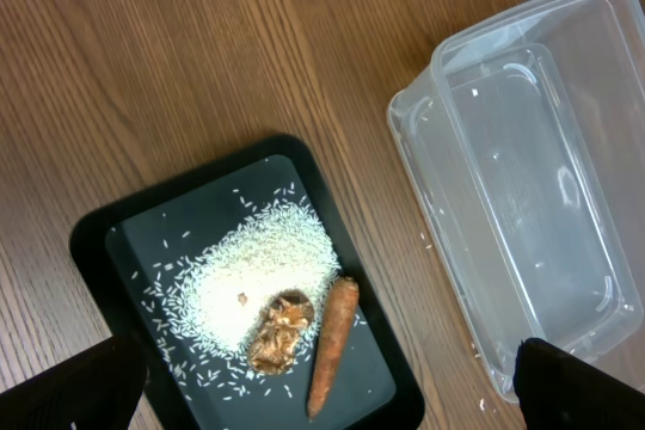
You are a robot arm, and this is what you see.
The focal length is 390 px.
[request] Camera view: the carrot left or right of the gripper?
[reply] right
[request] distance camera the carrot
Measure in cm.
[reply] 32.5
[request] Current distance from fingertips to the black tray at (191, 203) in cm?
[reply] 25.8
